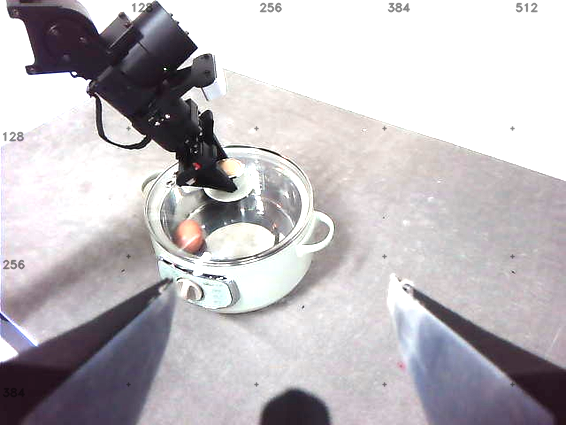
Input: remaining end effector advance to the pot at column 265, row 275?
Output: Roughly 13 inches.
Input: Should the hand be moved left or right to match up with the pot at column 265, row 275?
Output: Left.
